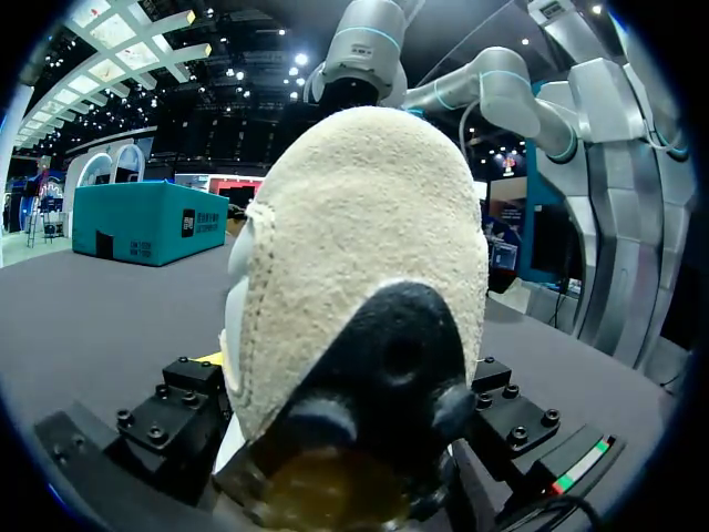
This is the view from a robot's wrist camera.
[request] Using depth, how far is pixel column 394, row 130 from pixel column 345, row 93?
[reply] Approx. 22 cm
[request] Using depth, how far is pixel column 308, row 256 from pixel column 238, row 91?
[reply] Approx. 632 cm
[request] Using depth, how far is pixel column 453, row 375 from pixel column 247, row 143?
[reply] Approx. 574 cm
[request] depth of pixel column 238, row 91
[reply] Approx. 402 cm
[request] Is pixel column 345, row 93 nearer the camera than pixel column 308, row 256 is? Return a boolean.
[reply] False
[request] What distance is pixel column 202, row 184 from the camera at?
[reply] Approx. 443 cm
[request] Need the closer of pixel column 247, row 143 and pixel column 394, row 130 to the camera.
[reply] Pixel column 394, row 130
